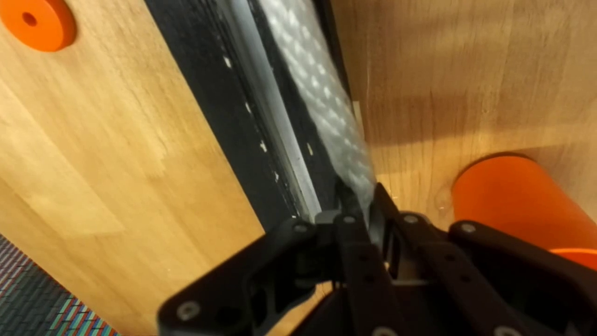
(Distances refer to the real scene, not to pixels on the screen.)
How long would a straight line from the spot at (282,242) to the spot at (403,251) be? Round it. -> 4 cm
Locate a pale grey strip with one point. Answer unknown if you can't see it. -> (273,102)
